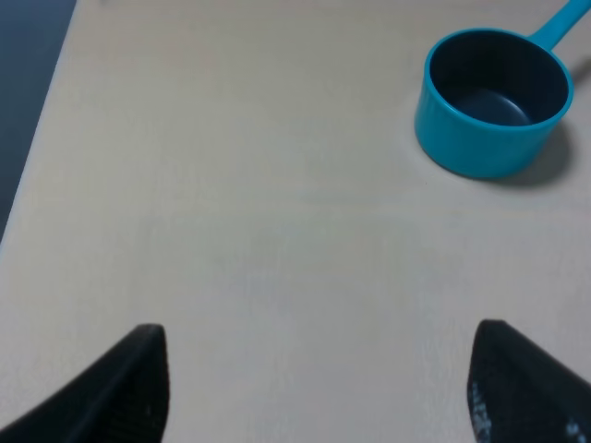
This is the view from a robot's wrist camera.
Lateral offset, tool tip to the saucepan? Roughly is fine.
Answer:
Just about 172 millimeters to the right.
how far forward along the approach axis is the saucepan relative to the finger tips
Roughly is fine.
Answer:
Roughly 399 millimeters ahead of the tips.
